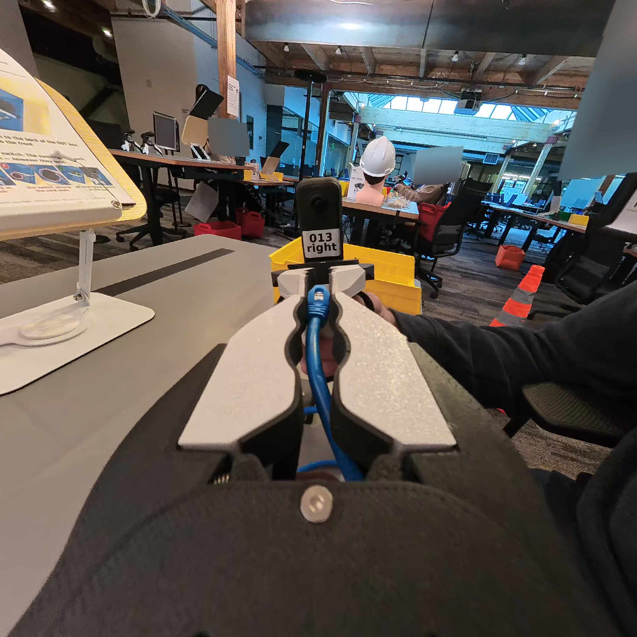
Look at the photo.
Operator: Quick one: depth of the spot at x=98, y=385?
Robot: Approximately 31.7cm
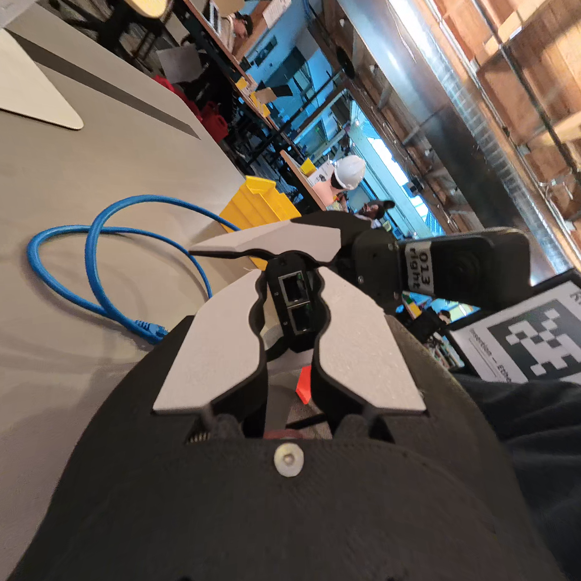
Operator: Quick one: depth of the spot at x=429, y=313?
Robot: Approximately 249.9cm
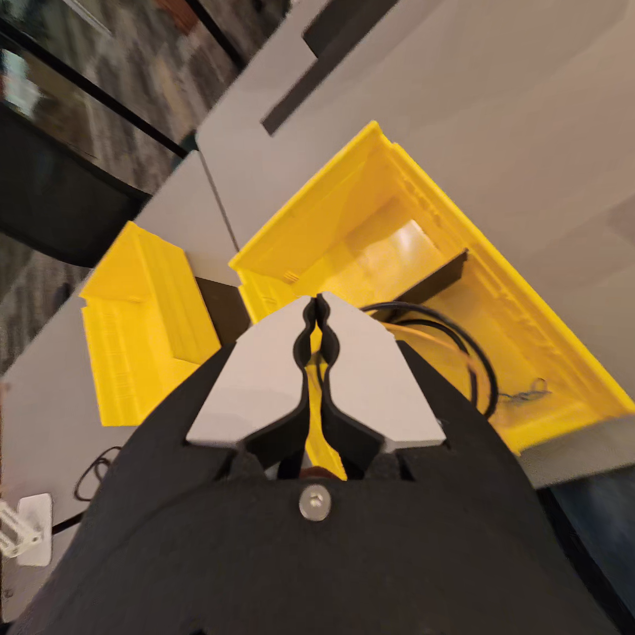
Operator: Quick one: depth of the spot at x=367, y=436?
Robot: Approximately 6.4cm
